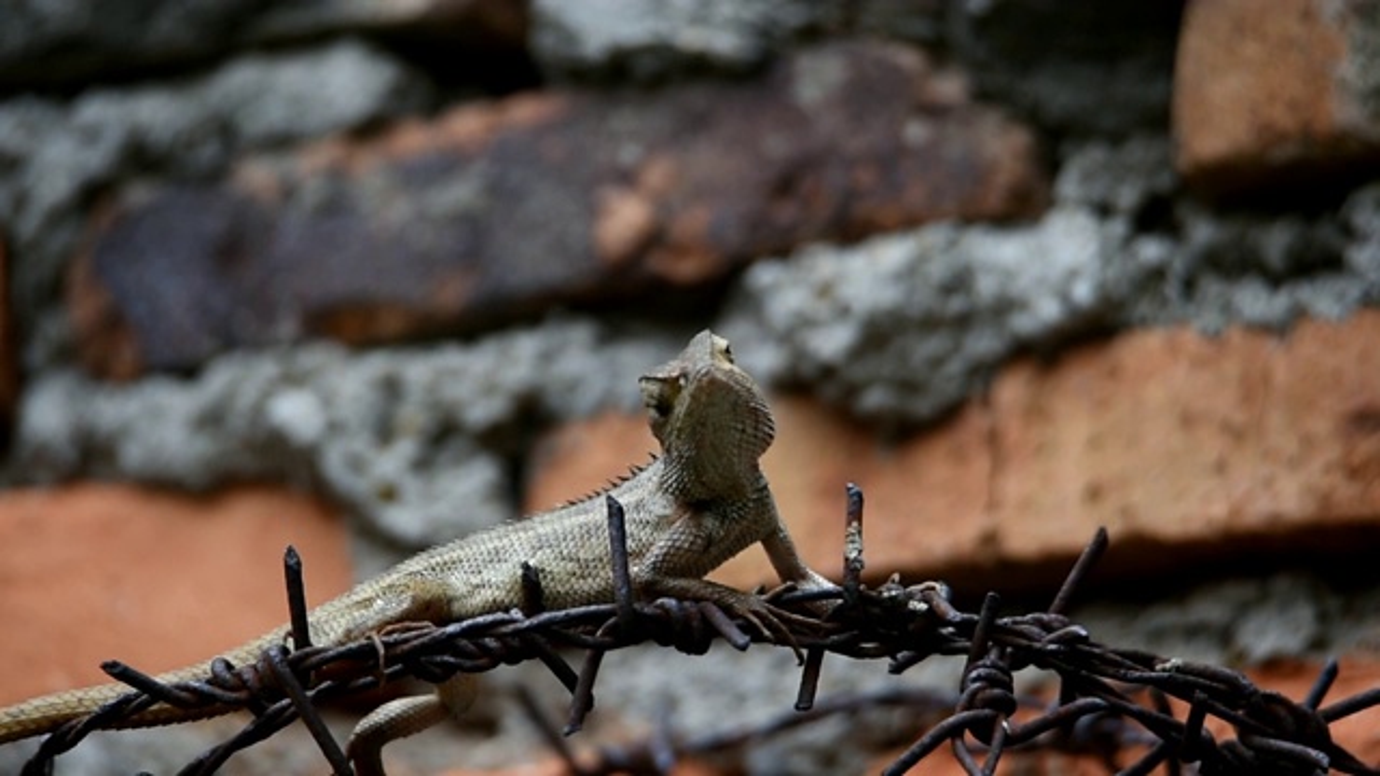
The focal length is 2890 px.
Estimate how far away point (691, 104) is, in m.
0.64
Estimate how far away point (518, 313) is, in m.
0.64
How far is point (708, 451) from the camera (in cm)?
52.6
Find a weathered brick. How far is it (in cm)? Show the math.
Position in the image: (548, 208)
Edge pixels: (74, 294), (1023, 130)
Apparent size = √((1023 - 74)² + (294 - 130)²) = 963 px
Real size ≈ 21.5 cm
Depth = focal length × real size / apparent size = 2890 × 21.5 / 963 = 64.5 cm
